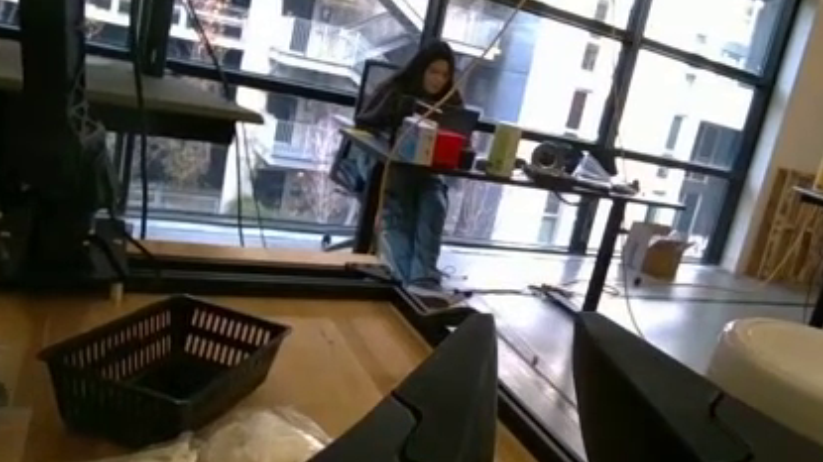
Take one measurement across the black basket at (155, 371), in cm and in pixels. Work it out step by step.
True size ≈ 16.8 cm
Edge pixels: (60, 414), (276, 324)
Size in pixels = √((276 − 60)² + (414 − 324)²) = 234 px
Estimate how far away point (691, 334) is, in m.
3.664
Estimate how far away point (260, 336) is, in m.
0.553
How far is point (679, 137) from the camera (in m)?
4.618
